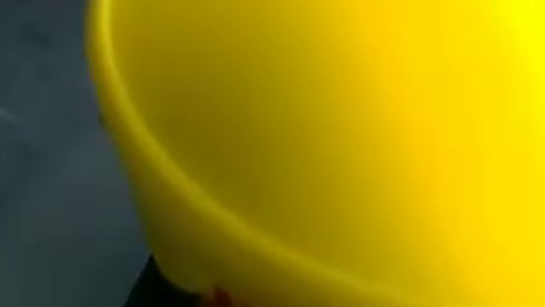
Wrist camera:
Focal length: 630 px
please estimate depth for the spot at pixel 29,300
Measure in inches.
9.9 in.
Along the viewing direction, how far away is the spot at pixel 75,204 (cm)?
27.4 cm.
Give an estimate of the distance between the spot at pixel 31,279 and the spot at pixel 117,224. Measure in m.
0.037 m.
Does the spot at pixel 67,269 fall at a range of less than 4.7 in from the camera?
No.
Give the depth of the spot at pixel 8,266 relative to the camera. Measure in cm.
25.9 cm.
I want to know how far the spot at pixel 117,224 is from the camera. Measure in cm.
26.8 cm.
